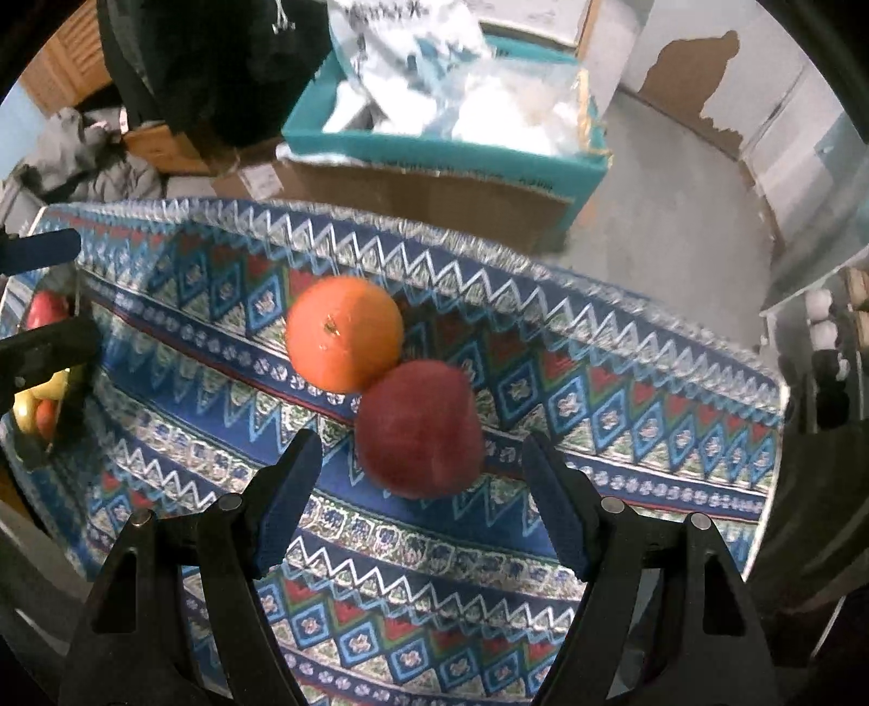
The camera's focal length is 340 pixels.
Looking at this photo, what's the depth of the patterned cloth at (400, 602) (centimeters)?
The patterned cloth at (400, 602) sits about 18 centimeters away.
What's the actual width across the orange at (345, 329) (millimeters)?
I'd say 62 millimeters.
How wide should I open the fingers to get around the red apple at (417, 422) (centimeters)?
roughly 6 centimeters
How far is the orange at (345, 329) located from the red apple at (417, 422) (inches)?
Looks like 2 inches.
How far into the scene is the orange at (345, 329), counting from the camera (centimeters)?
It's roughly 16 centimeters from the lens.
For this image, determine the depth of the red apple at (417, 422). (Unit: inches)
Somewhere near 6 inches.
